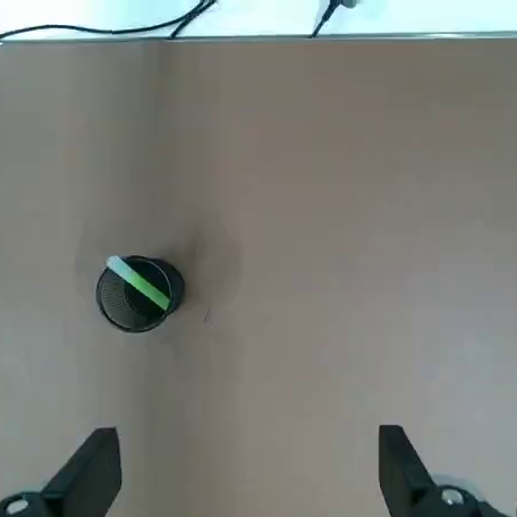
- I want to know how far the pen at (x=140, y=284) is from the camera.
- 527 millimetres
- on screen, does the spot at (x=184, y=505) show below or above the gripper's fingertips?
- below
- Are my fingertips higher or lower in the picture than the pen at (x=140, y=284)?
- lower
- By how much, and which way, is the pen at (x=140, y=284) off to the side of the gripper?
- 158 millimetres left
